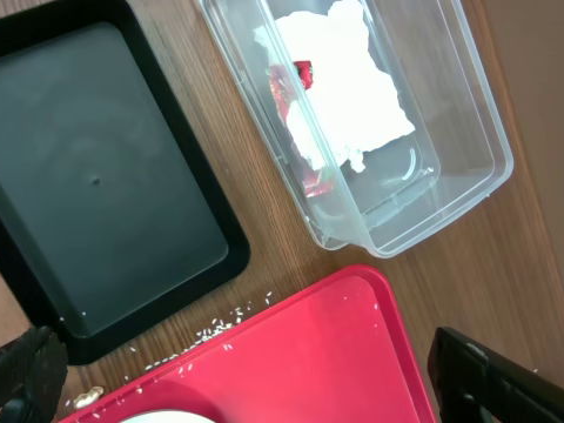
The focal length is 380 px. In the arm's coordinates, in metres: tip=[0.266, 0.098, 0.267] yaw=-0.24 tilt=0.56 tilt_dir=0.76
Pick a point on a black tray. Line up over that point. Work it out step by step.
Black tray: at (33, 99)
Where the gripper would land: (150, 248)
Gap right in the picture: about -0.101 m
Gap up in the picture: about 0.131 m
Picture right, in the arm's axes = (cos(yaw), sin(yaw)) = (cos(-0.24), sin(-0.24)) = (0.971, -0.238)
Picture up, in the arm's axes = (-sin(yaw), cos(yaw)) = (0.238, 0.971)
Move = gap right * picture right + gap up * picture up = -0.101 * (0.971, -0.238) + 0.131 * (0.238, 0.971) = (-0.067, 0.151) m
Target = tip + move = (0.266, 0.098) + (-0.067, 0.151) = (0.199, 0.249) m
Distance to move = sqrt((-0.067)^2 + 0.151^2) = 0.165 m
Already lined up (within 0.02 m)? 0.165 >= 0.02, so no
